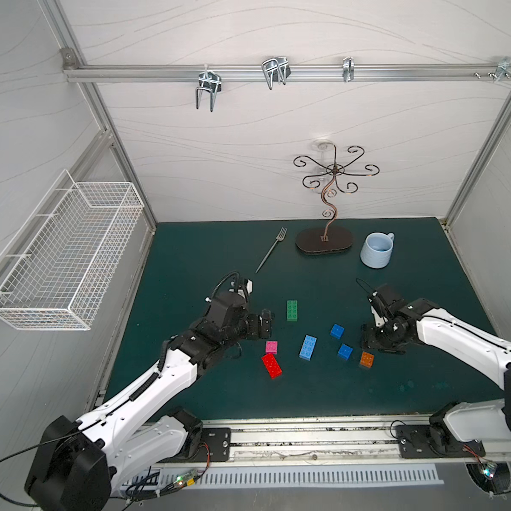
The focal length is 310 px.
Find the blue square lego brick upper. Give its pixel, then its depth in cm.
(337, 331), 92.6 cm
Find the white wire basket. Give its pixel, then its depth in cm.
(55, 274), 68.8 cm
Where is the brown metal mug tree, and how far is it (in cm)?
(317, 240), 116.8 cm
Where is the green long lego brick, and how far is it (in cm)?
(291, 305), 98.4 cm
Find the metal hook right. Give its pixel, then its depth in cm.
(503, 68), 78.6 cm
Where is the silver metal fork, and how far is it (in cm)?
(282, 234), 119.3 cm
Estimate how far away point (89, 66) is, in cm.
82.1
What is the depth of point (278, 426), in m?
0.79
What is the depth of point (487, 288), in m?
1.08
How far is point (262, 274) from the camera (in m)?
1.09
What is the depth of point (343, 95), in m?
0.88
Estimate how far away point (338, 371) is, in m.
0.87
